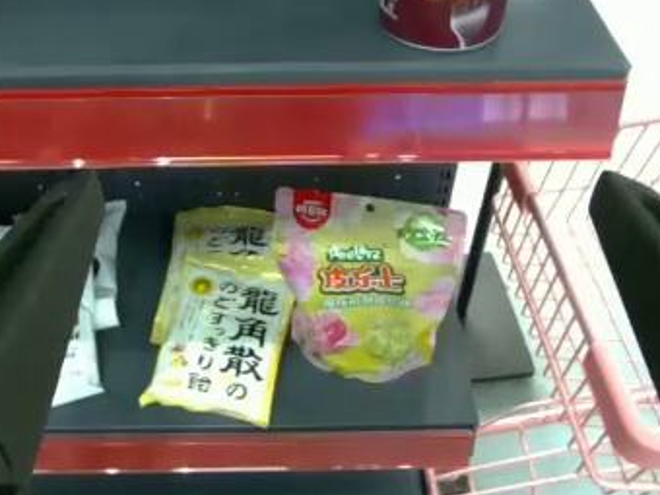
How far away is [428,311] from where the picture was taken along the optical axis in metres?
0.600

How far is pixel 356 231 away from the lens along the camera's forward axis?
0.569 m

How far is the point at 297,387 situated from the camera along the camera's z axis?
65.8 cm

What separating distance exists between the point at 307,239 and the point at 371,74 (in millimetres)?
278

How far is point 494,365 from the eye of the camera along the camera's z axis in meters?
1.199

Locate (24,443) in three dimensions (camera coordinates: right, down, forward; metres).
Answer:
(-0.042, 0.027, 0.086)

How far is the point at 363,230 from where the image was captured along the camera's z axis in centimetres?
56.7

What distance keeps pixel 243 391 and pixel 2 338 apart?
1.877 feet

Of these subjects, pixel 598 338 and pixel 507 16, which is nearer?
pixel 507 16

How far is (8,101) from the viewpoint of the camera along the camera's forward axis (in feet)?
1.013

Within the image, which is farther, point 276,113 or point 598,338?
point 598,338

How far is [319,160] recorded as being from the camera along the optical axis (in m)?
0.334

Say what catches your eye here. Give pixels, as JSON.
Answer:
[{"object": "pink wire cart", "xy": [622, 406]}]

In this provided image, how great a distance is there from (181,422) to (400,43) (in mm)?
445

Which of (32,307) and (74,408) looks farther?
(74,408)

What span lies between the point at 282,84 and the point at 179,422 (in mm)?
420

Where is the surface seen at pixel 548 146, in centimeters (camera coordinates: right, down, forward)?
(11.3, -5.2, 33.5)

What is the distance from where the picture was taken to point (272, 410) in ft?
2.103
